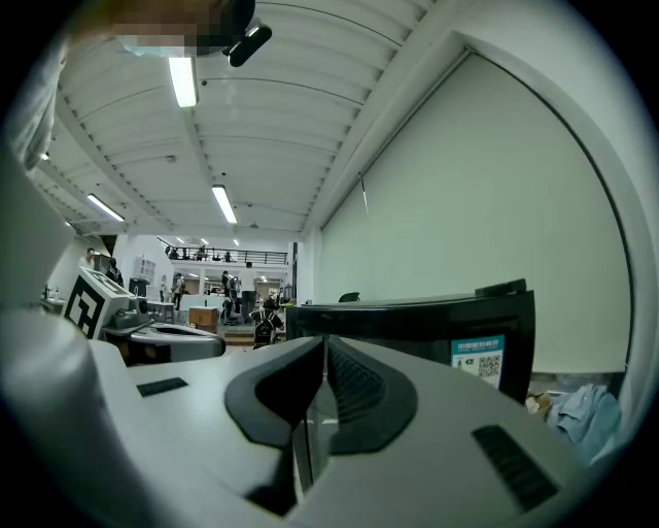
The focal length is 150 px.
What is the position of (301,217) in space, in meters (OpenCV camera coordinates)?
(-0.636, -1.052, 3.515)

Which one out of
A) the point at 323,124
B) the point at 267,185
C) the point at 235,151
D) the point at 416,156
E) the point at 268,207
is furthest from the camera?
the point at 268,207

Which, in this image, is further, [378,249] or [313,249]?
[313,249]

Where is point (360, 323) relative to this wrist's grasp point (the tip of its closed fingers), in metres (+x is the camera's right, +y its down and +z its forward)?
(0.054, 0.035, 0.104)

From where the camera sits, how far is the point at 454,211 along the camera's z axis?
775 millimetres

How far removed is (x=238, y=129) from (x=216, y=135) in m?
0.315

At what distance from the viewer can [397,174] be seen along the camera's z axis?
1.238 m

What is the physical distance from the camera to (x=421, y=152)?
0.963 meters

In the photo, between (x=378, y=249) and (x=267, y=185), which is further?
(x=267, y=185)

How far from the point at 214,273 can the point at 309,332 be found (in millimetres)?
5885

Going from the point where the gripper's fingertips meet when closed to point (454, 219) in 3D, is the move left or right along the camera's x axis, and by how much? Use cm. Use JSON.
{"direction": "right", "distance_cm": 78.1}

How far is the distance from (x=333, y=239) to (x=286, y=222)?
161.5 centimetres

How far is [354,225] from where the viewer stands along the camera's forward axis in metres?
2.010

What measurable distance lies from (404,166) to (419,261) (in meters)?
0.840

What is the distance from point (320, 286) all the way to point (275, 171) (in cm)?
227.6

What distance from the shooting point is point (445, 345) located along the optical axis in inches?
5.84

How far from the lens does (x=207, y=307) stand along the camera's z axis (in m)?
3.124

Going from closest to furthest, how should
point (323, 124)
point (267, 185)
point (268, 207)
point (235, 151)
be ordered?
1. point (323, 124)
2. point (235, 151)
3. point (267, 185)
4. point (268, 207)

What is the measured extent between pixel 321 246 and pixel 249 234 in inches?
79.67

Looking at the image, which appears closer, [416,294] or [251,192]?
[416,294]

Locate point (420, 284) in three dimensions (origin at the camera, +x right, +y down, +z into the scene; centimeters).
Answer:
(67.0, 16.0, 102.3)

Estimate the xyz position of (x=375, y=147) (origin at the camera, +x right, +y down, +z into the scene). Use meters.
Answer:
(0.516, -1.254, 1.442)

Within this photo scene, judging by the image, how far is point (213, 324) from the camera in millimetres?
3110

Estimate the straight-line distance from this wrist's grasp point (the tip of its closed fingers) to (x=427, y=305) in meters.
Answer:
0.143

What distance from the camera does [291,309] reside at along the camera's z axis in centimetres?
28.9

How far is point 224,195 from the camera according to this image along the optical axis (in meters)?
2.050

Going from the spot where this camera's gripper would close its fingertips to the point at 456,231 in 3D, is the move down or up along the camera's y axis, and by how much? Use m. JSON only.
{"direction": "up", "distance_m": 0.237}
